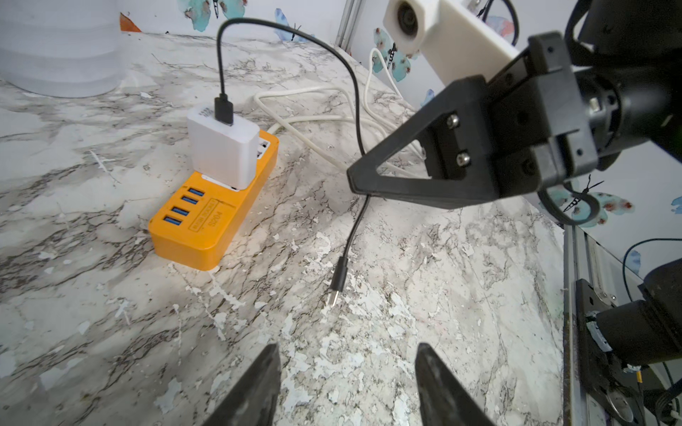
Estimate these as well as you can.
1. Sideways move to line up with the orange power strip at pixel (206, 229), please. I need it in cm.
left by 10.8 cm
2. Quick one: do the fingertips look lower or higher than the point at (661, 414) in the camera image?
higher
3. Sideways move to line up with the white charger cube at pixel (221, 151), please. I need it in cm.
left by 10.0 cm
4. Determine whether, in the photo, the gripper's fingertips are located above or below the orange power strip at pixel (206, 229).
below
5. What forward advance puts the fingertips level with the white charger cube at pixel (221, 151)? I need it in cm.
approximately 13.3 cm
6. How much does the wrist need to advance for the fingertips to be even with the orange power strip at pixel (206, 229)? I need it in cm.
approximately 10.0 cm
